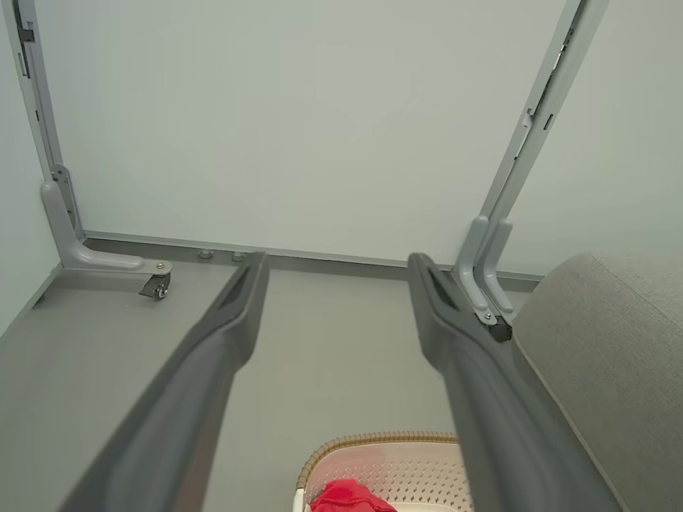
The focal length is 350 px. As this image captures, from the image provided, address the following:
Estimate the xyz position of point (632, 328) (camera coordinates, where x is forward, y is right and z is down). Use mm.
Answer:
(491, 407, 101)

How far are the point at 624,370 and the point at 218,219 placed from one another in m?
0.785

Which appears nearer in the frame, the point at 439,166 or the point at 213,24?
the point at 213,24

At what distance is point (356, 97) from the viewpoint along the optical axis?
26.92 inches

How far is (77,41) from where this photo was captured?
0.566 m

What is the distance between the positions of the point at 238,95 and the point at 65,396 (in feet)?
2.013

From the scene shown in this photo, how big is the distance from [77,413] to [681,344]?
871 millimetres

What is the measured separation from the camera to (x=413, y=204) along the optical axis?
0.837m

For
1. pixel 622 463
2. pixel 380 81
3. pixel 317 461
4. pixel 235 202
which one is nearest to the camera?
pixel 317 461

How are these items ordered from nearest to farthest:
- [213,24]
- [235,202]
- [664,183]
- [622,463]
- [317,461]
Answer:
[317,461] → [622,463] → [213,24] → [235,202] → [664,183]

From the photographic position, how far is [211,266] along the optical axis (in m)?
0.883

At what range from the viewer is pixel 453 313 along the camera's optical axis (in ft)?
0.278

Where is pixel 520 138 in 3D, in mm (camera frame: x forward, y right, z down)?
(776, 400, -263)

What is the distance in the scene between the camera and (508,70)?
2.262ft

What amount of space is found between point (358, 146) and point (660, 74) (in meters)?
0.666

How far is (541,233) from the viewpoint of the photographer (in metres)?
0.929

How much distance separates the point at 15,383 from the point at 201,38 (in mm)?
677

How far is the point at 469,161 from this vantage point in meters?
0.793

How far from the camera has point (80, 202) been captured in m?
0.734

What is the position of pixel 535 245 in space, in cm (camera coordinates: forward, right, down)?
(95.0, 52.3, -2.8)

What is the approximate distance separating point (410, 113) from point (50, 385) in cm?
83.4

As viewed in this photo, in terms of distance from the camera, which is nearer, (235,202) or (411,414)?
(411,414)

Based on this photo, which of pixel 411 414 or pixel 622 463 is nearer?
pixel 622 463
